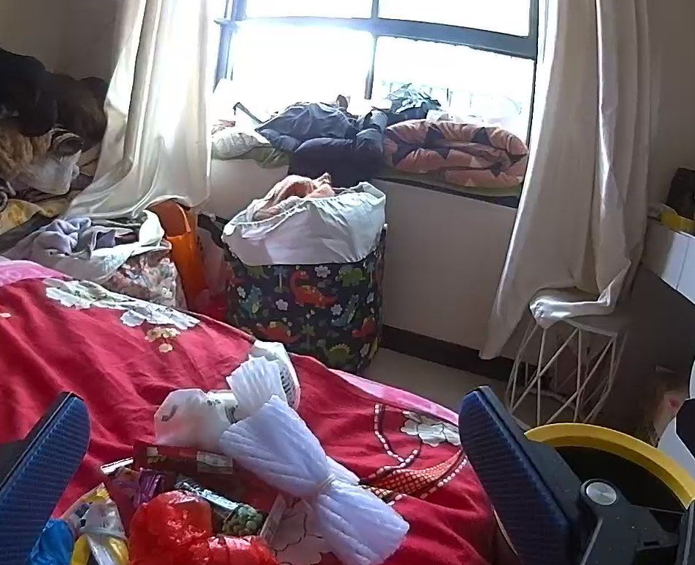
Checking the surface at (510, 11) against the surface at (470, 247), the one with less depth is the surface at (470, 247).
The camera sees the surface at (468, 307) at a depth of 1.65 metres.
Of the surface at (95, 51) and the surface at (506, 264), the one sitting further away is the surface at (95, 51).
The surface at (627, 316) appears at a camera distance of 1.25 metres.
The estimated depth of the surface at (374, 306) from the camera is 1.49 metres.
